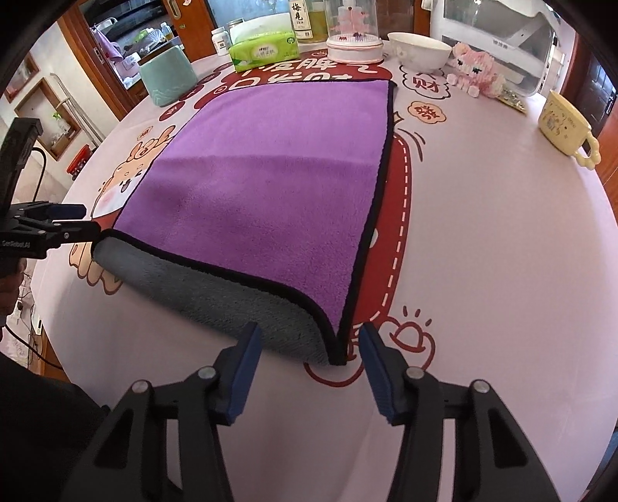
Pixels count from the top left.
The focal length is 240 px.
> Which is closest to the camera between the spot at (x=226, y=367) and the spot at (x=111, y=304)? Use a full sentence.
When the spot at (x=226, y=367) and the spot at (x=111, y=304) are compared by distance to the camera, the closer is the spot at (x=226, y=367).
> What's the z-distance of the spot at (x=455, y=226) from the camera? Tell me briefly.
The spot at (x=455, y=226) is at a depth of 16.0 cm.
> Which is the closer of the two, the spot at (x=362, y=138) or the spot at (x=367, y=387)? Use a full sentence.
Of the spot at (x=367, y=387) and the spot at (x=362, y=138), the one nearer the lens is the spot at (x=367, y=387).
> Please estimate how far the spot at (x=362, y=138) lies from the spot at (x=414, y=324). Use a full sentence.
The spot at (x=414, y=324) lies at a distance from the spot at (x=362, y=138) of about 17.6 cm.
> Depth to the spot at (x=414, y=324), please. Use a full sentence.
The camera sees the spot at (x=414, y=324) at a depth of 13.9 cm.
> How much distance separates the camera from the spot at (x=238, y=218)? Use a full sentence.
In camera coordinates, the spot at (x=238, y=218) has a depth of 18.4 cm.
> how far between the spot at (x=455, y=226) and the spot at (x=111, y=304)
Use a full sentence.
The real-world distance between the spot at (x=455, y=226) and the spot at (x=111, y=304) is approximately 33.1 cm.
> How far apart, point to point, are the spot at (x=226, y=367) and the spot at (x=367, y=387)? Use a full sentence.
A string stretched from the spot at (x=226, y=367) to the spot at (x=367, y=387) would measure 9.1 cm.
